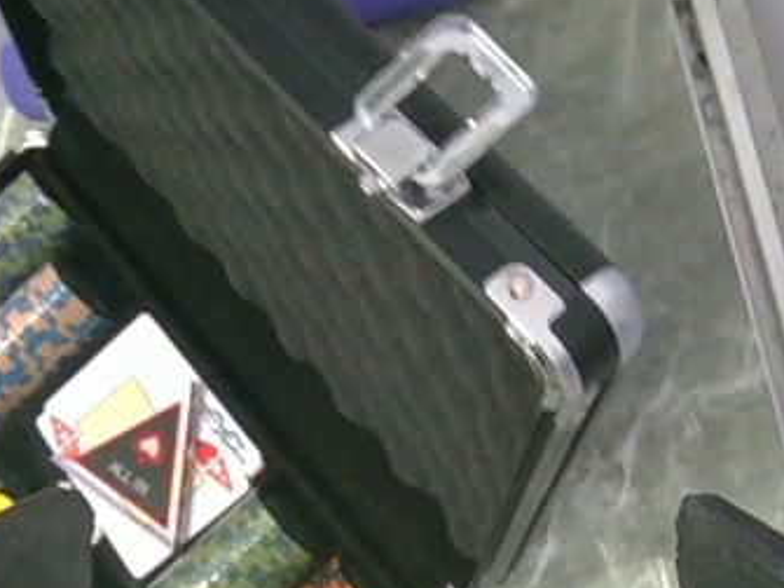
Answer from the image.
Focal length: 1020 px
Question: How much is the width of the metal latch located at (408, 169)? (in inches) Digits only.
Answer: 1.0

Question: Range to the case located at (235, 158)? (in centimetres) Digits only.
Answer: 32.6

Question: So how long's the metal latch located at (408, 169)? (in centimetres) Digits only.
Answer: 3.9

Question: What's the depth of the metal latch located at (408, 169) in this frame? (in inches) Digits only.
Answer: 7.9

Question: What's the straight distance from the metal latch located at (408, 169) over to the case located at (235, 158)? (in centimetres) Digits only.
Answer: 14.1

